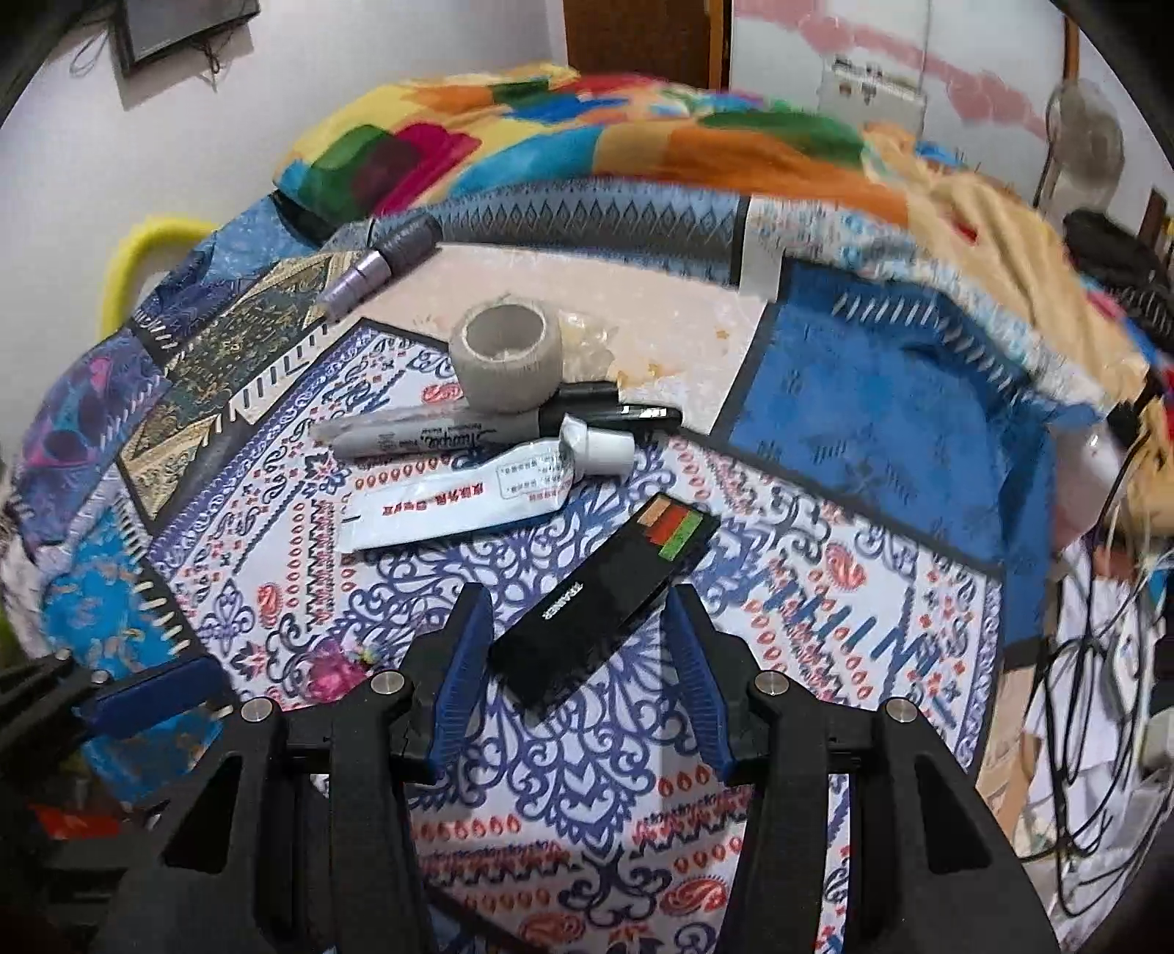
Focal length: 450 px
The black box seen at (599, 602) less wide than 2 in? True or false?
true

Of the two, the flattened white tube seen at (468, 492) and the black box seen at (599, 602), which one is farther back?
the flattened white tube

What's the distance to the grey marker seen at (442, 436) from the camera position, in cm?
15.3 cm

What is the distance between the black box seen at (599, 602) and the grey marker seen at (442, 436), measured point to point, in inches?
3.1 in

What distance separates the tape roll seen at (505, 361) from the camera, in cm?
13.2 cm

